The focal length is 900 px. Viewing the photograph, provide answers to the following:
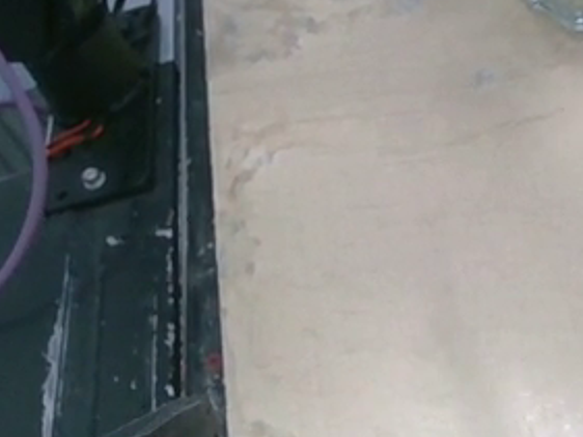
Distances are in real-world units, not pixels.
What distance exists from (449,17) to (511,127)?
125mm

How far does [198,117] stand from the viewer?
0.625m

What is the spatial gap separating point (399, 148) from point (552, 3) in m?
0.141

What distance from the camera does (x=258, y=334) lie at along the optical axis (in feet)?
1.597

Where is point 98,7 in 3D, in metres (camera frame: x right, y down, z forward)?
(-0.117, -0.133, 0.597)

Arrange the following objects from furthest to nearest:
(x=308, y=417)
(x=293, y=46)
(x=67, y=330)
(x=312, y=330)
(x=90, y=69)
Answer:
(x=293, y=46), (x=90, y=69), (x=67, y=330), (x=312, y=330), (x=308, y=417)

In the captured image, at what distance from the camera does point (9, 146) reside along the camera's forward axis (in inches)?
25.75

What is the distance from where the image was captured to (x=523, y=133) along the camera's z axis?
0.516 meters

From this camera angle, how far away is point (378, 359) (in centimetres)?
44.9

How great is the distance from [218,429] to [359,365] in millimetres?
74

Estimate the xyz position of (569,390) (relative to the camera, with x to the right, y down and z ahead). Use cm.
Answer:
(12.7, 7.9, 39.9)

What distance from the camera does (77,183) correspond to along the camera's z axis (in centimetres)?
60.1

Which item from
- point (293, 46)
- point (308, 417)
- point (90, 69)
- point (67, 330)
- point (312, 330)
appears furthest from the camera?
point (293, 46)

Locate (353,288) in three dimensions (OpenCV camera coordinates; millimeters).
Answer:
(34, 37, 484)

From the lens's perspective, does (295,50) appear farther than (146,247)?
Yes

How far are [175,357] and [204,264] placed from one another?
6.1cm

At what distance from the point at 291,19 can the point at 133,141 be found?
150 mm

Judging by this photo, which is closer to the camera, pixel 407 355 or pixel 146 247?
pixel 407 355

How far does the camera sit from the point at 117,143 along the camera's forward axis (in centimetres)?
61.5

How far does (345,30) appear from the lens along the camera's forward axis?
2.100ft

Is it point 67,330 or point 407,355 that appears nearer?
point 407,355

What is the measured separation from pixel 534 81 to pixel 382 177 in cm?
11.4

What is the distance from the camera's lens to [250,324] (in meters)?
0.493
